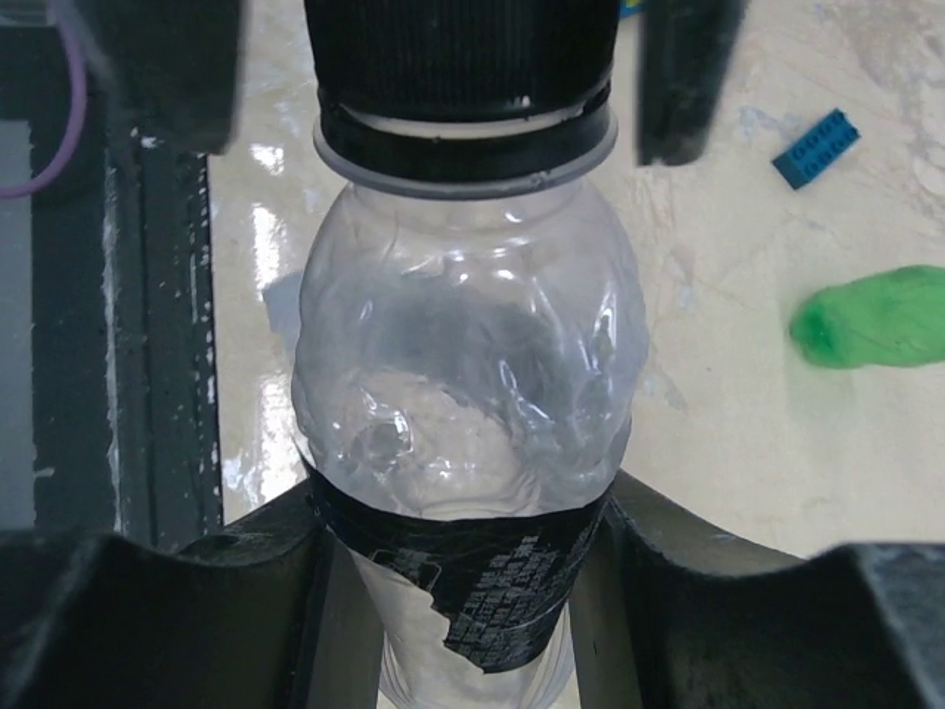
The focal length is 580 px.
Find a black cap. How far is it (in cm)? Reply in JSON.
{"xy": [461, 95], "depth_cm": 6.0}
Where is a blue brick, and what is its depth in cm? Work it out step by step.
Position in the image: (818, 148)
Edges: (784, 178), (848, 123)
Apparent size = √((848 - 784)² + (178 - 123)²) = 84 px
Real size ≈ 6.6 cm
Distance from the camera = focal length × real size / apparent size = 580 × 6.6 / 84 = 45.6 cm
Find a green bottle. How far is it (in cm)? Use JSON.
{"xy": [883, 318], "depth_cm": 36.5}
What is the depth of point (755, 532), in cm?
44.1
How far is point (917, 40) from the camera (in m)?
0.501
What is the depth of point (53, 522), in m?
0.368
